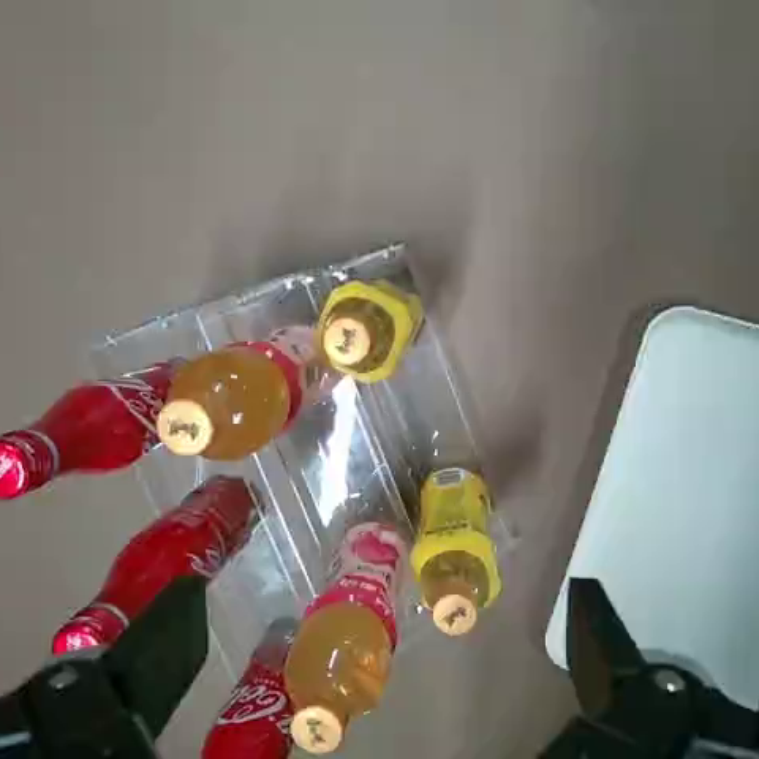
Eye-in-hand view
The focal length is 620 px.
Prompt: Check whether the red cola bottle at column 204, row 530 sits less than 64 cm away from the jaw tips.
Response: yes

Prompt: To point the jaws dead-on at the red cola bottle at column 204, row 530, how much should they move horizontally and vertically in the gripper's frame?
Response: left: 13.8 cm, down: 7.2 cm

